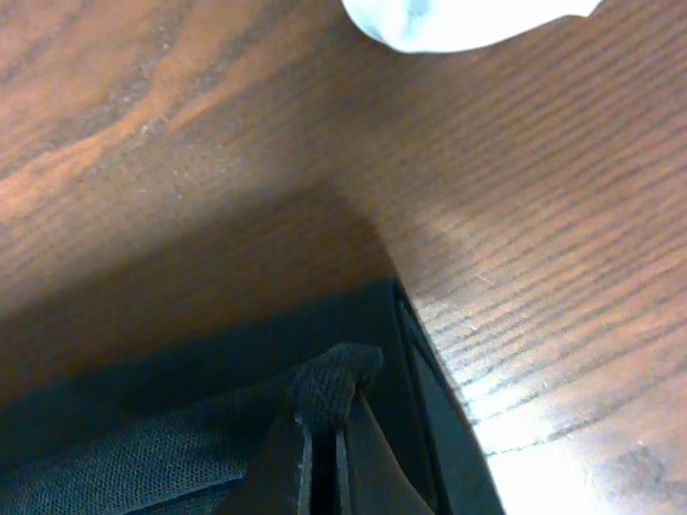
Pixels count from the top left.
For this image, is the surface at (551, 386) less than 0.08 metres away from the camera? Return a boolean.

false

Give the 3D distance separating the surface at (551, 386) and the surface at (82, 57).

210 millimetres

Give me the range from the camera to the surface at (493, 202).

161 millimetres

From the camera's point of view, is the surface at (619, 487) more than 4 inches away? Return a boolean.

true

